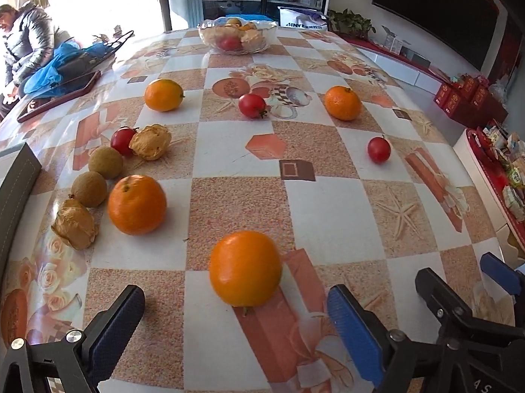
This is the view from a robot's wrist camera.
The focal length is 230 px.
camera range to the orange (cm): 10
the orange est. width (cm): 3
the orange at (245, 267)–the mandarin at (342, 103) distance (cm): 18
